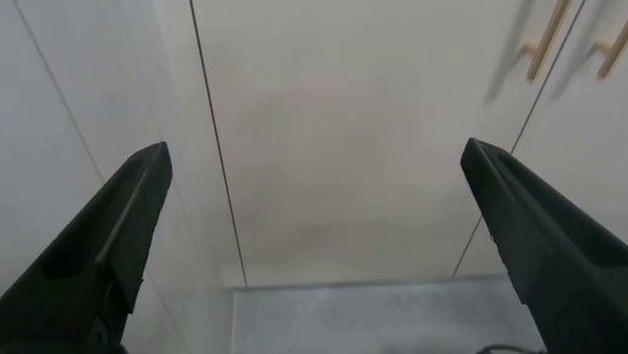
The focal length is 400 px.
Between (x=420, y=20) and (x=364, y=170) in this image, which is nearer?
(x=420, y=20)

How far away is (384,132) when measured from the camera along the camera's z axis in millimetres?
514

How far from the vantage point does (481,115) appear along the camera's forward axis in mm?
506

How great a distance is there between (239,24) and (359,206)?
0.330 meters

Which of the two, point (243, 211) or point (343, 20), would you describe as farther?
point (243, 211)

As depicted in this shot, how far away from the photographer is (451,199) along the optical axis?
2.024 ft

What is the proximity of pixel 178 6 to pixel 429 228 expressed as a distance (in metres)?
0.500

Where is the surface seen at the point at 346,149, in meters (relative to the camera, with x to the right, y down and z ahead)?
(0.041, -0.037, 0.530)

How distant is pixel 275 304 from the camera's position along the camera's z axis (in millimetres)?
817

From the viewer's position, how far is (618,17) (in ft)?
1.379

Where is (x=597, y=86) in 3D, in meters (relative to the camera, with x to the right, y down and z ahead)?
(0.337, -0.108, 0.487)

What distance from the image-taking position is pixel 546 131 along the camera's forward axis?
0.533m

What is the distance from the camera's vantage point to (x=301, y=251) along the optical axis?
2.279ft

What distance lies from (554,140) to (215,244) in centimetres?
52.7

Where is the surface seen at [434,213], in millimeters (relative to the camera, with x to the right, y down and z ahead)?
(190, 58, 639)

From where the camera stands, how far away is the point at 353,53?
0.433m

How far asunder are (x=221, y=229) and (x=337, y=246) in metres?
0.202

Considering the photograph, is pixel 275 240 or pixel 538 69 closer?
pixel 538 69

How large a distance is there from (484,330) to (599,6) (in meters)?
0.627

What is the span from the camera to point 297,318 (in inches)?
31.47

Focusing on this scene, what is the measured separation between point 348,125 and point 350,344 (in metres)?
0.477
